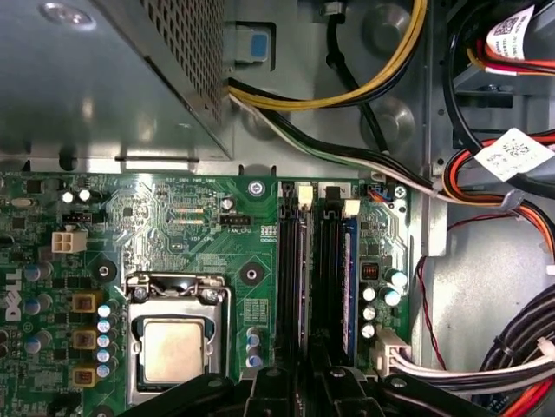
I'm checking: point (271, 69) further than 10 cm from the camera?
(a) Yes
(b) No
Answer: a
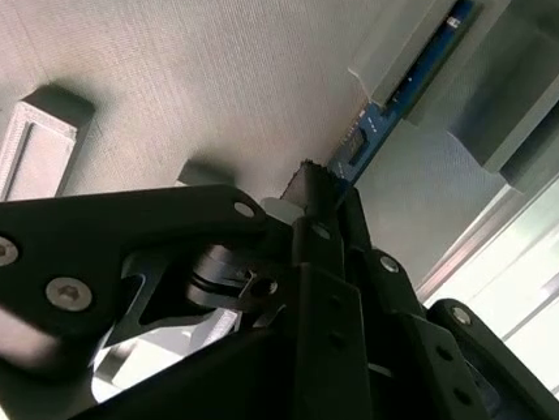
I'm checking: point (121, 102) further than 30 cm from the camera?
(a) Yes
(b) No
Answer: b
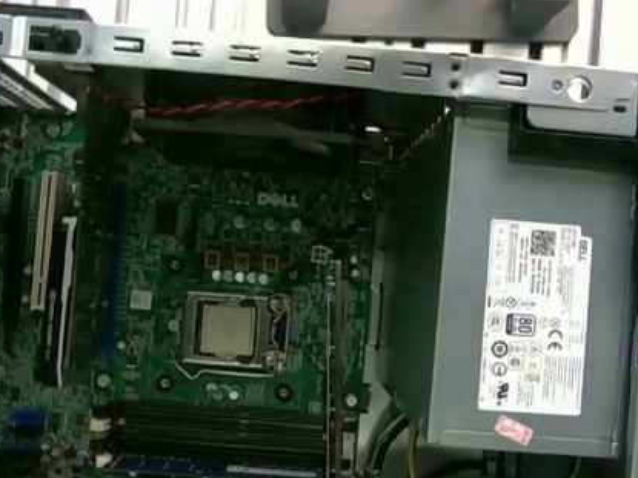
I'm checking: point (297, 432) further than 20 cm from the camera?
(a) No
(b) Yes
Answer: b
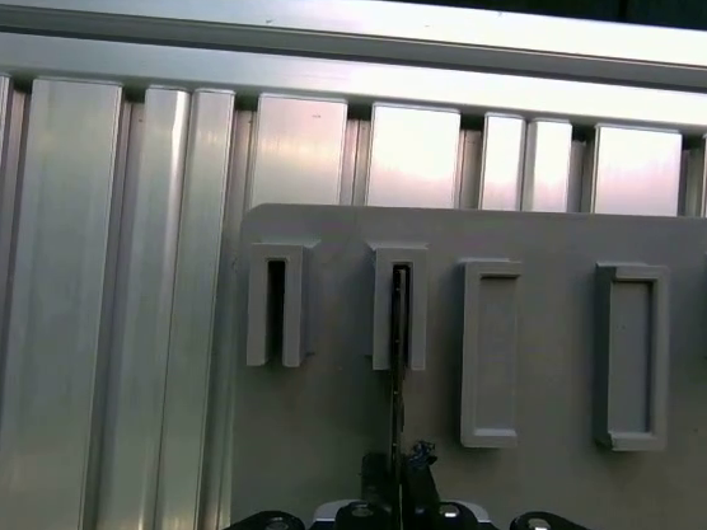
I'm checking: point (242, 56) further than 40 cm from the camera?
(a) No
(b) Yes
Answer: a
